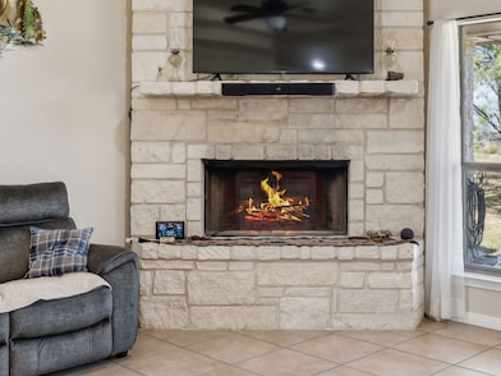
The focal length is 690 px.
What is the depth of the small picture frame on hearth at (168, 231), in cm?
489.5
